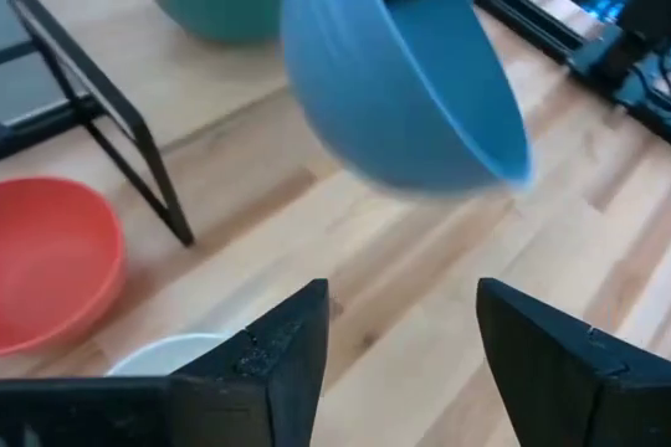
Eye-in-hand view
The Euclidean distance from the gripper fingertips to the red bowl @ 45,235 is 405 mm.
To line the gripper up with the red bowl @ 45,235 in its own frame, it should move 311 mm left and 77 mm down.
